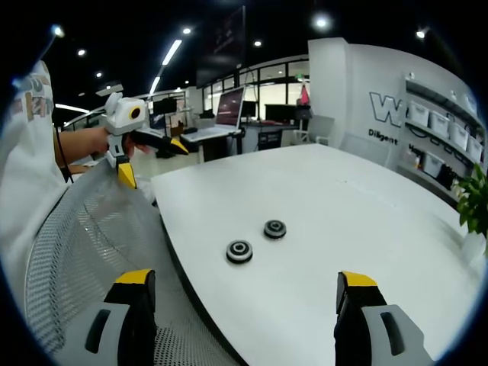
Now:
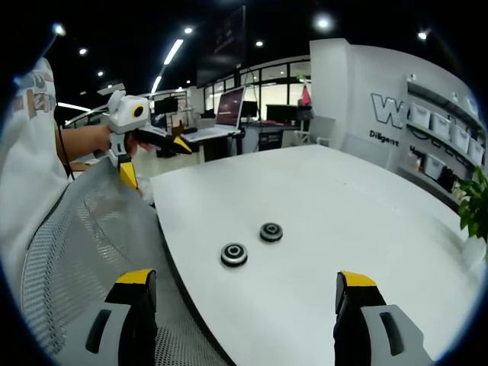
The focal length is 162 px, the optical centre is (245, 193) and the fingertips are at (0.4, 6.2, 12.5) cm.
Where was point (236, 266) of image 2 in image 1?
[241, 263]
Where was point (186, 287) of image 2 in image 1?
[192, 285]
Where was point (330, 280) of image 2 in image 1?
[331, 280]
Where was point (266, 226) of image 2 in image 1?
[270, 223]
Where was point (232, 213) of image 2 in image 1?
[235, 212]
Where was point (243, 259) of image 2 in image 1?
[248, 256]
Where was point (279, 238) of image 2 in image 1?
[283, 235]
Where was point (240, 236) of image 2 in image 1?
[245, 233]
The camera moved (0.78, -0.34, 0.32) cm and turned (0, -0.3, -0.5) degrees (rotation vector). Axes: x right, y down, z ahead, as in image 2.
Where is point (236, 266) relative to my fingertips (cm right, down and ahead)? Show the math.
Same point in image 1: (241, 263)
Lens distortion: small
Without the rotation = (241, 263) rotated by (0, 0.3, 0.5) degrees = (241, 263)
Shift in x = 241 − 236 = 5 px, too small to triangulate
Depth by eye ≈ 23.9 cm
Right of the camera ≈ -1.4 cm
Down from the camera ≈ 11.6 cm
From the fingertips = (right, down, depth) − fingertips = (-1.4, 11.6, 23.9) − (0.4, 6.2, 12.5) = (-1.8, 5.4, 11.4) cm
Between the fingers? no
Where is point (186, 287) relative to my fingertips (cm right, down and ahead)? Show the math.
Same point in image 1: (192, 285)
Lens distortion: too large to triangulate
Depth by eye ≈ 20.1 cm
Right of the camera ≈ -8.9 cm
Down from the camera ≈ 14.0 cm
From the fingertips = (right, down, depth) − fingertips = (-8.9, 14.0, 20.1) − (0.4, 6.2, 12.5) = (-9.3, 7.8, 7.6) cm
Between the fingers? no
